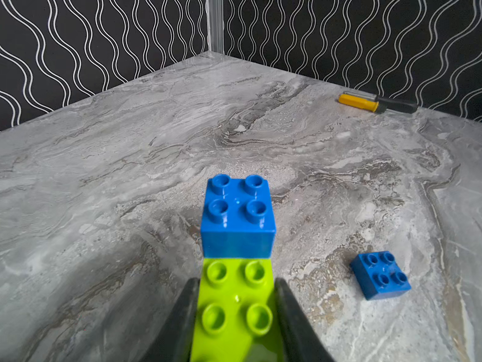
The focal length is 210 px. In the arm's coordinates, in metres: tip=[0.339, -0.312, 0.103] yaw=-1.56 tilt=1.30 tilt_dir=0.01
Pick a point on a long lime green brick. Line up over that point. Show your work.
Long lime green brick: at (237, 337)
Going straight down, the gripper lands at: (239, 291)
Gap right in the picture ≈ -0.001 m
Gap up in the picture ≈ -0.020 m
Picture right, in the arm's axes = (cos(yaw), sin(yaw)) = (cos(-1.56), sin(-1.56)) = (0.011, -1.000)
Picture up, in the arm's axes = (-sin(yaw), cos(yaw)) = (1.000, 0.011)
Move = gap right · picture right + gap up · picture up = -0.001 · (0.011, -1.000) + (-0.020) · (1.000, 0.011) = (-0.020, 0.001) m
New position = tip + move = (0.339, -0.312) + (-0.020, 0.001) = (0.319, -0.311) m
Length of the move = √((-0.020)² + 0.001²) = 0.02002 m
Lined up before the move (within 0.02 m)? 0.02002 ≥ 0.02, so no
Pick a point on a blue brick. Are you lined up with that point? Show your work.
Blue brick: at (237, 228)
Going straight down, the gripper lands at: (239, 291)
Gap right in the picture ≈ -0.001 m
Gap up in the picture ≈ 0.012 m
Picture right, in the arm's axes = (cos(yaw), sin(yaw)) = (cos(-1.56), sin(-1.56)) = (0.011, -1.000)
Picture up, in the arm's axes = (-sin(yaw), cos(yaw)) = (1.000, 0.011)
Move = gap right · picture right + gap up · picture up = -0.001 · (0.011, -1.000) + 0.012 · (1.000, 0.011) = (0.012, 0.001) m
New position = tip + move = (0.339, -0.312) + (0.012, 0.001) = (0.351, -0.311) m
Length of the move = √(0.012² + 0.001²) = 0.012 m
Lined up (within 0.02 m)? 0.012 < 0.02, so yes
